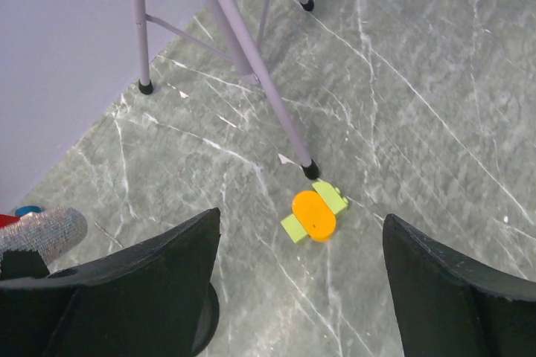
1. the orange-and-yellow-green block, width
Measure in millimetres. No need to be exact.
Approximately 59 millimetres.
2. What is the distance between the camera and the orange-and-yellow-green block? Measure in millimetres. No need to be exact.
Approximately 390 millimetres.
